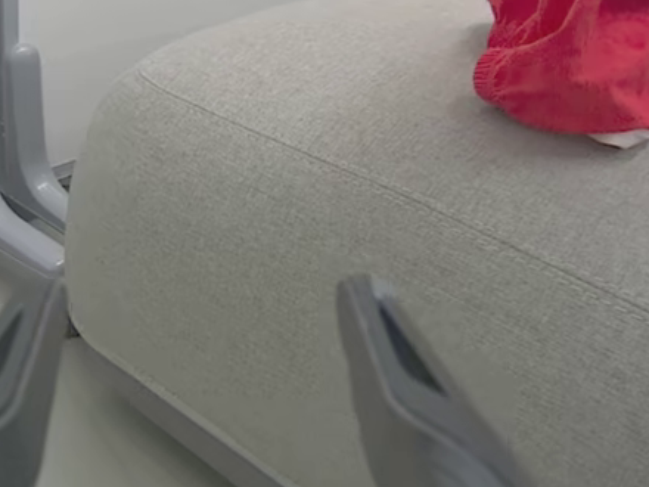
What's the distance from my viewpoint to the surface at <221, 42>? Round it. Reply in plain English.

In this image, the depth of the surface at <221, 42> is roughly 0.51 meters.

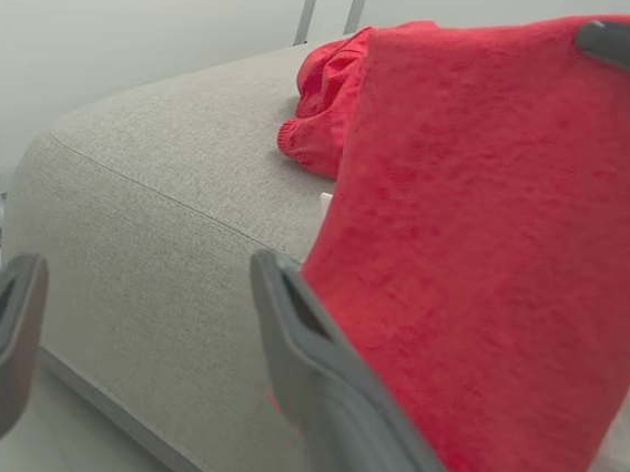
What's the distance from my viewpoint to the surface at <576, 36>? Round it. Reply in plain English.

In this image, the depth of the surface at <576, 36> is roughly 0.20 meters.

